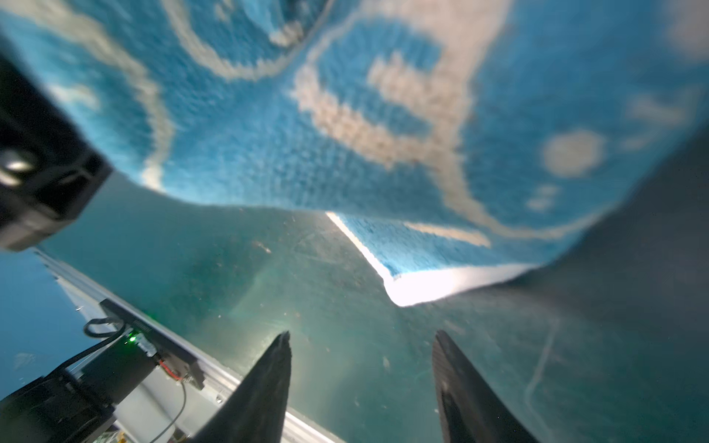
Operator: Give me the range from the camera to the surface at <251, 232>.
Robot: Depth: 0.147 m.
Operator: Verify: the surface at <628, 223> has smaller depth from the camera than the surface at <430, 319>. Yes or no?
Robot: Yes.
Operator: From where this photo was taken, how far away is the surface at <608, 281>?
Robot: The depth is 0.079 m.
